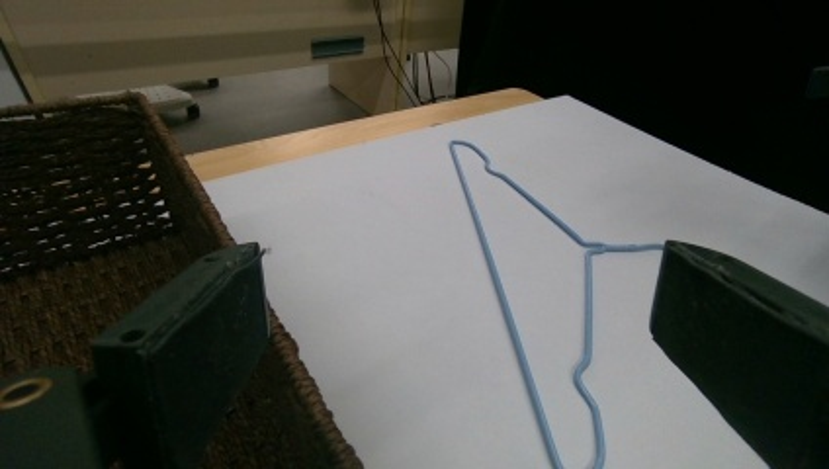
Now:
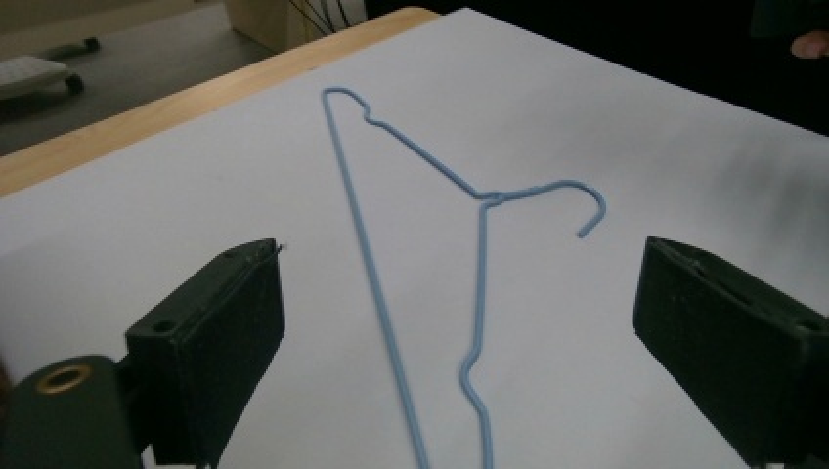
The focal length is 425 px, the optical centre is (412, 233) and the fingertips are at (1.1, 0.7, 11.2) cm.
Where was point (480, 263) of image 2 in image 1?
[587, 295]
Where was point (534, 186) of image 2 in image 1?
[632, 244]
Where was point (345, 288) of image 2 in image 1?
[476, 294]
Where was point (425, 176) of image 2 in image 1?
[538, 221]
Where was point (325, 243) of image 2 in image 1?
[458, 258]
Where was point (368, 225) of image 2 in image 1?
[493, 251]
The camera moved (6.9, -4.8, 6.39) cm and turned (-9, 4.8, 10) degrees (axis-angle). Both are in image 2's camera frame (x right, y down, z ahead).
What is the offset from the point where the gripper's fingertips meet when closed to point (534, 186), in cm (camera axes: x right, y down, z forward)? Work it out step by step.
Same point in image 1: (632, 244)
Lens distortion: small
With the camera's turn undone = (632, 244) rotated by (9, -4.8, -10) degrees = (585, 143)
Parallax in x = 585 − 534 = 51 px
Pixels from centre = 585 − 412 = 173 px
Depth = (focal length × move right − pixels from centre × move ahead) ÷ parallax = (425 × 6.9 − 173 × 6.39) ÷ 51 = (2932.5 − 1105.47) ÷ 51 = 1827.03 ÷ 51 = 35.8 cm
Right of the camera = (x − centre x) × depth ÷ focal length = (534 − 412) × 35.8 ÷ 425 = 10.3 cm
Down from the camera = (y − centre y) × depth ÷ focal length = (186 − 233) × 35.8 ÷ 425 = -4.0 cm
Offset = (right, down, depth) − fingertips = (10.3, -4.0, 35.8) − (1.1, 0.7, 11.2) = (9.2, -4.7, 24.6) cm
Would the fingertips close on that exact spot? no
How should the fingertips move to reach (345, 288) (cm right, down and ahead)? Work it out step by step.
Same point in image 1: (476, 294)
Lens distortion: small
With the camera's turn undone = (476, 294) rotated by (9, -4.8, -10) degrees = (443, 218)
Parallax in x = 443 − 345 = 98 px
Pixels from centre = 443 − 412 = 31 px
Depth = (focal length × move right − pixels from centre × move ahead) ÷ parallax = (425 × 6.9 − 31 × 6.39) ÷ 98 = (2932.5 − 198.09) ÷ 98 = 2734.41 ÷ 98 = 27.9 cm
Right of the camera = (x − centre x) × depth ÷ focal length = (345 − 412) × 27.9 ÷ 425 = -4.4 cm
Down from the camera = (y − centre y) × depth ÷ focal length = (288 − 233) × 27.9 ÷ 425 = 3.6 cm
Offset = (right, down, depth) − fingertips = (-4.4, 3.6, 27.9) − (1.1, 0.7, 11.2) = (-5.5, 2.9, 16.7) cm
Would the fingertips close on that exact spot? no
